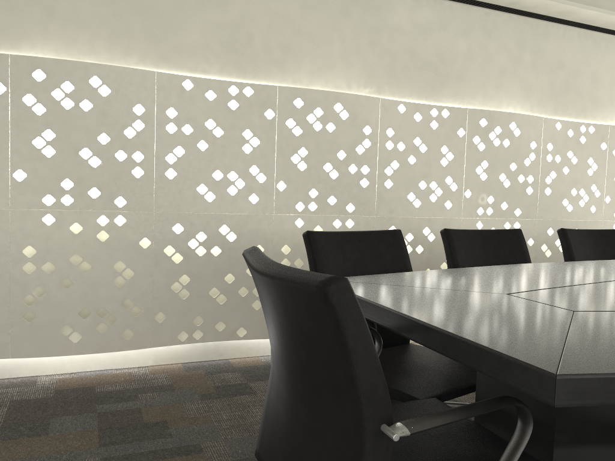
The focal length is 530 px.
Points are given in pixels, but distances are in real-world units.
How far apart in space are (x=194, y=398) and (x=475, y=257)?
1277 millimetres

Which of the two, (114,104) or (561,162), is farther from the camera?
(561,162)

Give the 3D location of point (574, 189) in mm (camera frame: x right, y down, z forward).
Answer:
(1811, -279, 3613)

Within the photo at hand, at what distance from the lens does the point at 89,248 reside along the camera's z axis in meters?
2.42

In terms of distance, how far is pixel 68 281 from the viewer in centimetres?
244

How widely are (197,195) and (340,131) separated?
0.84m

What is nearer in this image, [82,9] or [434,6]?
[82,9]

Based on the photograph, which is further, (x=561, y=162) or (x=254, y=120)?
(x=561, y=162)

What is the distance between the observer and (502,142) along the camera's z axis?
128 inches

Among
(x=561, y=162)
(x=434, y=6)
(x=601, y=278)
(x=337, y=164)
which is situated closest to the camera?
(x=601, y=278)

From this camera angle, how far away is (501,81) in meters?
3.31

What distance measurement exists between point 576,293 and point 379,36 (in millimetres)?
2125

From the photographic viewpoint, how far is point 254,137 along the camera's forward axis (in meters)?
2.73

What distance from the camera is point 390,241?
181cm

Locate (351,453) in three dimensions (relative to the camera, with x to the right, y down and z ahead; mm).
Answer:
(63, 322, 770)

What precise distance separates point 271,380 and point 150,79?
181cm

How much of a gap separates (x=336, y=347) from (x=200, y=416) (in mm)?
1480

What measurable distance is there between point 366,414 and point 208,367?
6.59 ft

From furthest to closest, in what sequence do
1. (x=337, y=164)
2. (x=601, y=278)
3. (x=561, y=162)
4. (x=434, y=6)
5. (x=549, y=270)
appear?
(x=561, y=162)
(x=434, y=6)
(x=337, y=164)
(x=549, y=270)
(x=601, y=278)

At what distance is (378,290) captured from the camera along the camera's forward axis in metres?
1.19

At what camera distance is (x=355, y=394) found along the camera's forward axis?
0.74m

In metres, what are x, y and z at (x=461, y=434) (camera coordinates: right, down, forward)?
(0.31, 0.41, 1.07)

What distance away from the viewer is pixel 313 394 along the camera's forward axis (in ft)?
2.78
